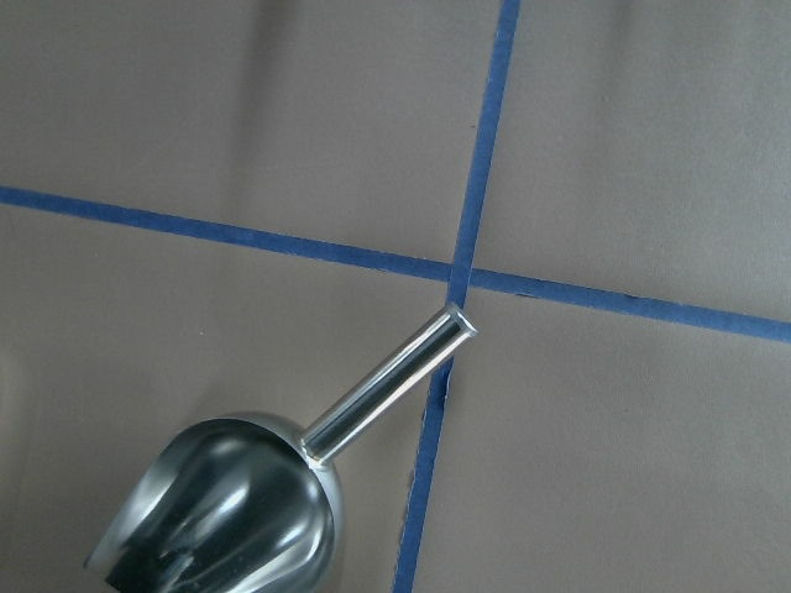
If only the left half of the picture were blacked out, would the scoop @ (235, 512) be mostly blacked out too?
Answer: Yes.
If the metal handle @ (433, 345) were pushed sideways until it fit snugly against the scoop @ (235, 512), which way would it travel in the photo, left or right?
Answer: Left.
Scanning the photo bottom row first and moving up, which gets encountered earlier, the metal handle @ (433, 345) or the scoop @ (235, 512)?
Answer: The scoop.
